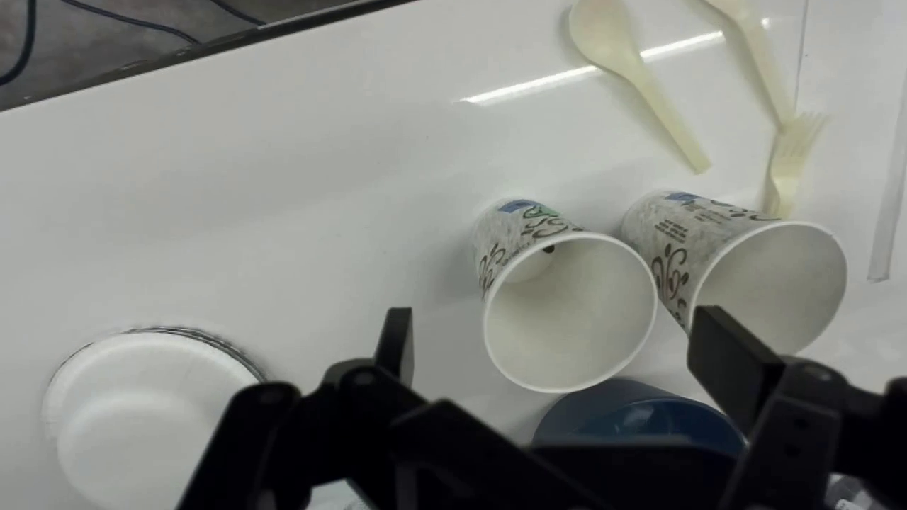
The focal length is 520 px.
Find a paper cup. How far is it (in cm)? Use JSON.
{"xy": [565, 278], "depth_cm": 33.4}
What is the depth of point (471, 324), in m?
0.378
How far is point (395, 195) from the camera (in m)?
0.333
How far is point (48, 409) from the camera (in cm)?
34.8
